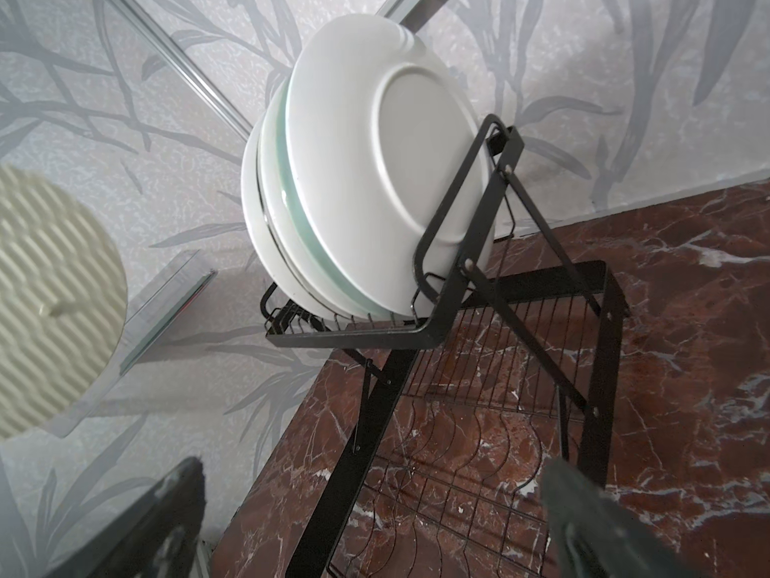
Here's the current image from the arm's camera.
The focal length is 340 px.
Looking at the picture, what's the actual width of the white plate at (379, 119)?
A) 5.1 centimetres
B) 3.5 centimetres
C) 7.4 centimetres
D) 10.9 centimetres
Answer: D) 10.9 centimetres
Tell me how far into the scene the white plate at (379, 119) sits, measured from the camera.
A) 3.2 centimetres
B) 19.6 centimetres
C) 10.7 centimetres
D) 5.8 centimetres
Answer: B) 19.6 centimetres
